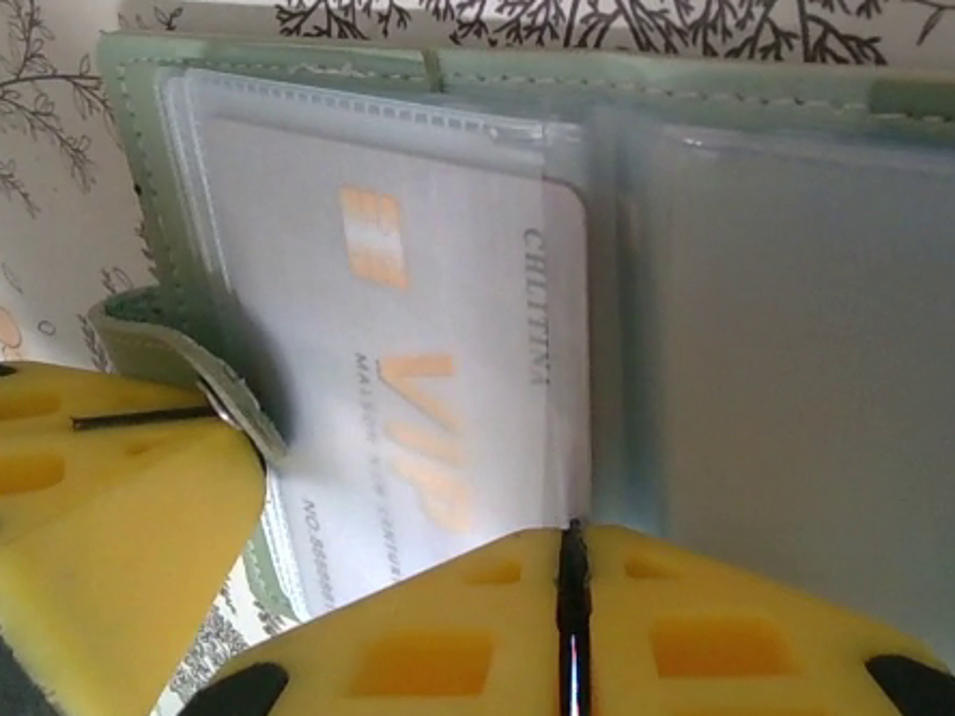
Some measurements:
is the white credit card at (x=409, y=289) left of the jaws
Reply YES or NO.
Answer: YES
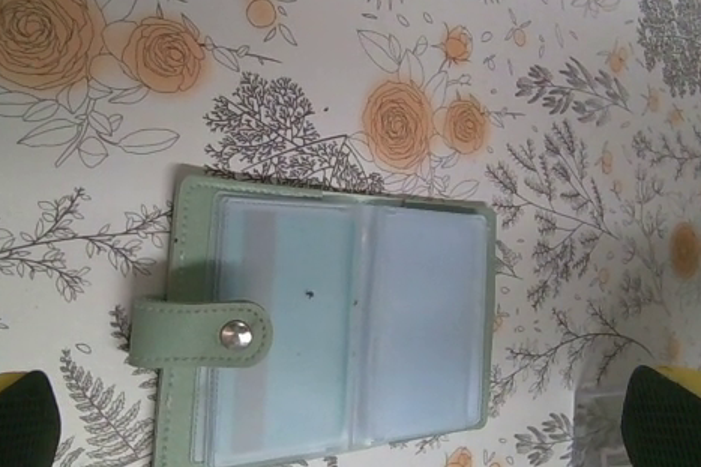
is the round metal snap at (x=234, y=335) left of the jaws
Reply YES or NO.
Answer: YES
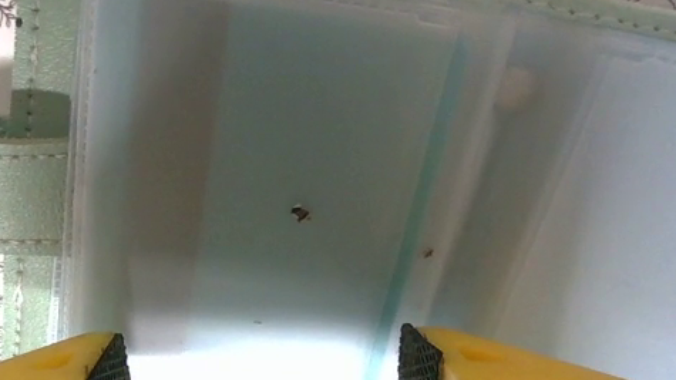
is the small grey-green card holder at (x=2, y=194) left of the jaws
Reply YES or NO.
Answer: YES
